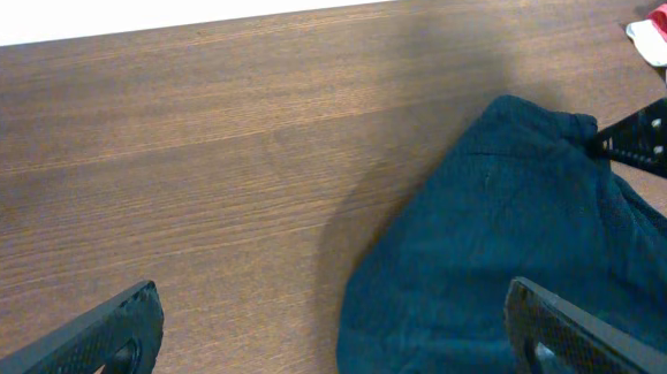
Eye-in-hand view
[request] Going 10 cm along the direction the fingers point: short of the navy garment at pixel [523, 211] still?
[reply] yes
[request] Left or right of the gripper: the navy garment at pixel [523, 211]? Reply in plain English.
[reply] The answer is right.
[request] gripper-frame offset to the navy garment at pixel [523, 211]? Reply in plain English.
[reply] You'd move 17.1 cm right, 11.3 cm down and 21.7 cm forward.
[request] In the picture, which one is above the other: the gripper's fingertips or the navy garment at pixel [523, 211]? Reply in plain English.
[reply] The navy garment at pixel [523, 211] appears above the gripper's fingertips in the picture.
